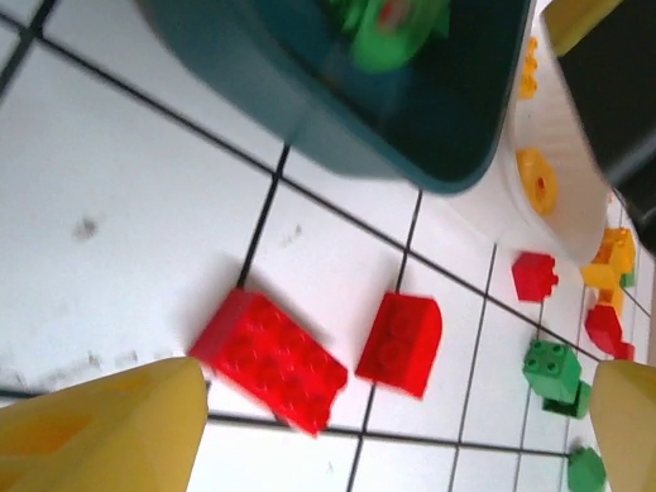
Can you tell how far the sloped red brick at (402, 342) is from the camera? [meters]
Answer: 0.250 m.
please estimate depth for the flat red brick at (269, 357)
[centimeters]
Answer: 19.0 cm.
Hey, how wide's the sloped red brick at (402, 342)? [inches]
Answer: 1.4 in.
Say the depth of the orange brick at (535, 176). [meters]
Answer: 0.345 m.
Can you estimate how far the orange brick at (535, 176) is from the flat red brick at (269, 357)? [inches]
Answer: 8.9 in.
